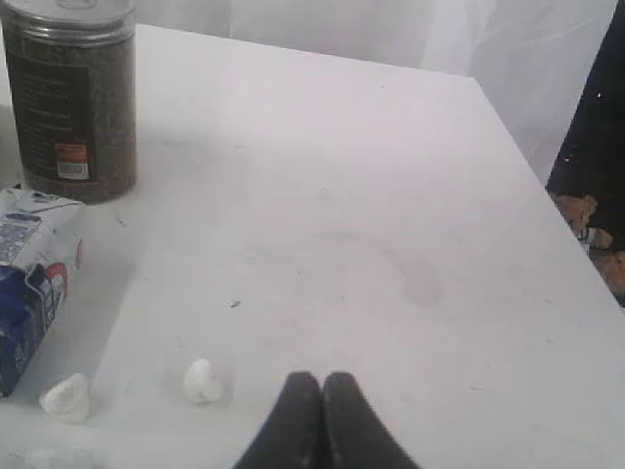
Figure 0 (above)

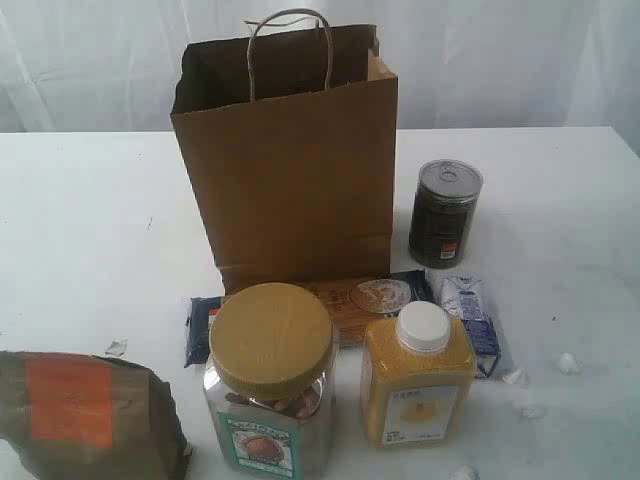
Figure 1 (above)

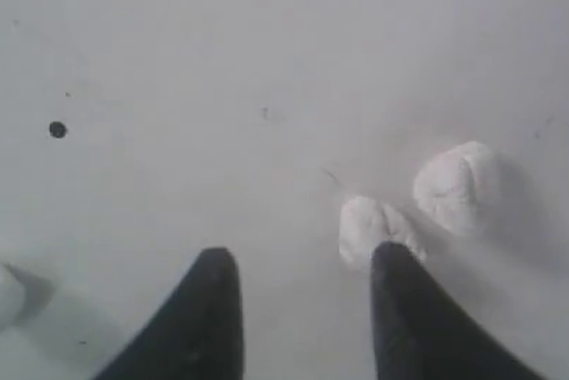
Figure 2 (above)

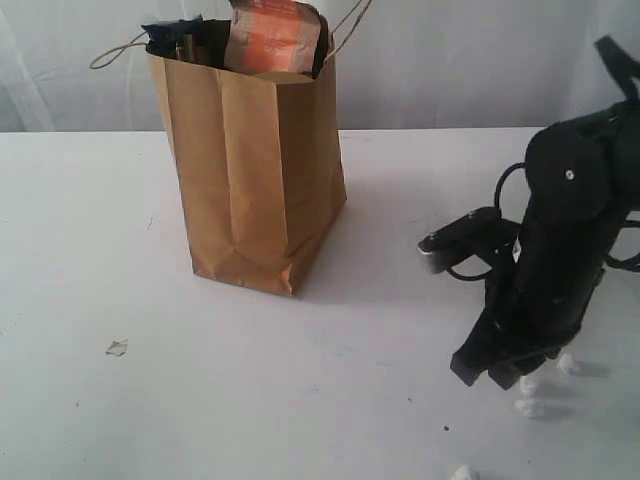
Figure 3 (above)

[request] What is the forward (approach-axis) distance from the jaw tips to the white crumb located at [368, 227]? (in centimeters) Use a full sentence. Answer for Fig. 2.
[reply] Projected onto the approach axis, the distance from the fingertips to the white crumb located at [368, 227] comes to 6.1 cm.
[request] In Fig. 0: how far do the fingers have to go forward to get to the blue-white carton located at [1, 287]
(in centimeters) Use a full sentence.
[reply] Along the gripper's pointing direction, the blue-white carton located at [1, 287] lies ahead of the fingertips by 14.1 cm.
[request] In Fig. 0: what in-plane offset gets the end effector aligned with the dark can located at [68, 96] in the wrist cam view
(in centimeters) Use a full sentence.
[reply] Centering the claw on the dark can located at [68, 96] means moving it 13.9 cm to the left and 4.4 cm up.
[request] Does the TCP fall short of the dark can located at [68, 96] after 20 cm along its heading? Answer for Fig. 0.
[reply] Yes
